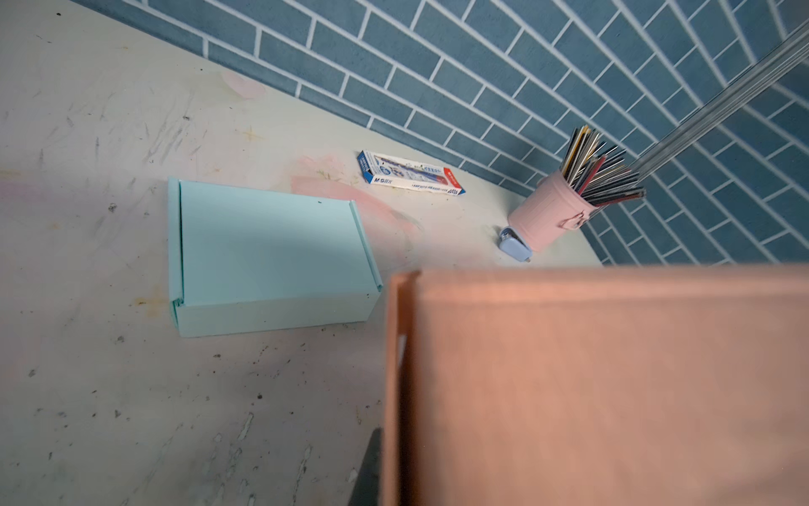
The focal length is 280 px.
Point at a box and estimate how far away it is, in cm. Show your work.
Position in the image: (271, 259)
Edge pixels: (274, 192), (276, 328)
Size in the image = sqrt((276 - 274)**2 + (328 - 192)**2) = 136 px
Real size ~ 11.2 cm
Depth = focal length * real size / size in the image = 280 * 11.2 / 136 = 23.1 cm
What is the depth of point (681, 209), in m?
0.637
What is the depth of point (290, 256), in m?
0.229
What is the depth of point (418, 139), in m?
0.556
